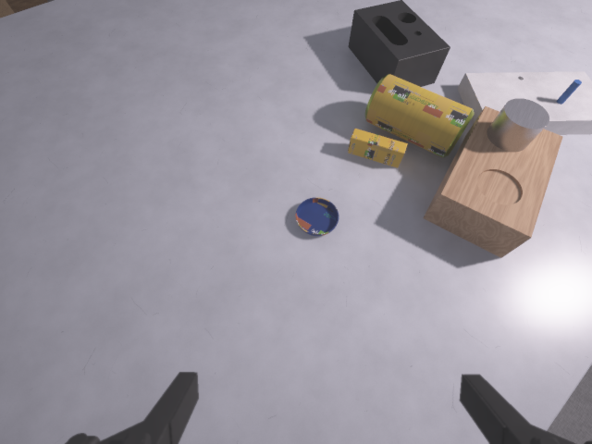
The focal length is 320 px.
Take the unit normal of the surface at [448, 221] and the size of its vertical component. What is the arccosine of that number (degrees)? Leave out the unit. 90
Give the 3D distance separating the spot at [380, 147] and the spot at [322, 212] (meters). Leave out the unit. 0.113
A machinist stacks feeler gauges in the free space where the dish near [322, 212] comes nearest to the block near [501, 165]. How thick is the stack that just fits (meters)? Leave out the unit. 0.103
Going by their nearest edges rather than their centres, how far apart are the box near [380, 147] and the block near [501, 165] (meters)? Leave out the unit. 0.057
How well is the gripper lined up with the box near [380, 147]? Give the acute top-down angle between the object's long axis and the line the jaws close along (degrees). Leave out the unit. 21
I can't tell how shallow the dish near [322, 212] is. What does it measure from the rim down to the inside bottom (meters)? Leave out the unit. 0.007
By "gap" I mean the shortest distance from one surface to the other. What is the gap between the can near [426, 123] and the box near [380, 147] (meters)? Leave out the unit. 0.015
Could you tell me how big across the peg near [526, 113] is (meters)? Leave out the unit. 0.047
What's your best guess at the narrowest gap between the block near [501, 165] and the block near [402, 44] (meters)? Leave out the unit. 0.111
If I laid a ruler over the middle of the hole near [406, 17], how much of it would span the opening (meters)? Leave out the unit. 0.029
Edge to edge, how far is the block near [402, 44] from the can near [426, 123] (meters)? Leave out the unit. 0.020
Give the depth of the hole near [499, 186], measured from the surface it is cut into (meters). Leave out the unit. 0.003
